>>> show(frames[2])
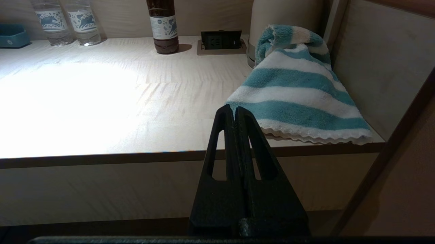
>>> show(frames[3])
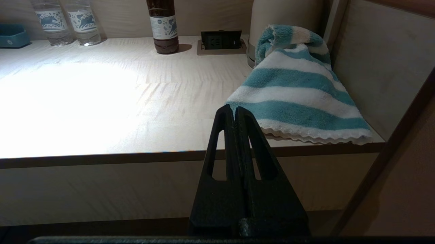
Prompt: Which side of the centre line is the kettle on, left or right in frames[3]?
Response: Right

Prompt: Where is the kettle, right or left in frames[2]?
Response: Right

